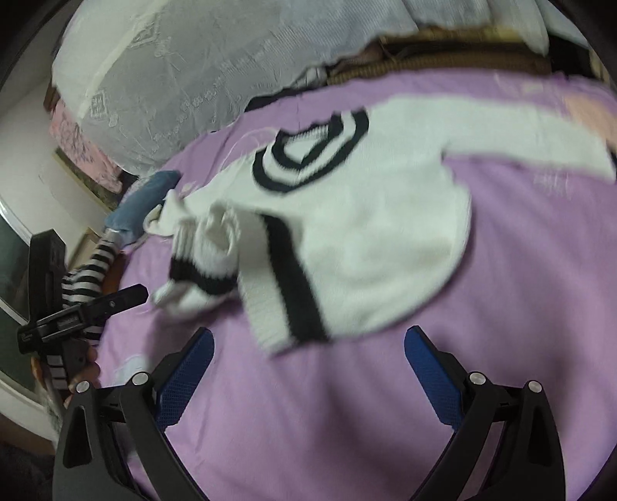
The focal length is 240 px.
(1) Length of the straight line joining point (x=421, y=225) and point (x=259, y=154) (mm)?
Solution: About 343mm
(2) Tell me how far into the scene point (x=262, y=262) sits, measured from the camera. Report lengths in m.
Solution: About 0.180m
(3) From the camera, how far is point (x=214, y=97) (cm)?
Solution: About 61.6cm
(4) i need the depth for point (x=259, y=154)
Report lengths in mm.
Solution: About 404mm
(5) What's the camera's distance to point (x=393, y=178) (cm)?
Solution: About 21.3cm
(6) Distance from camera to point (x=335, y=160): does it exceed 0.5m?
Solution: Nope
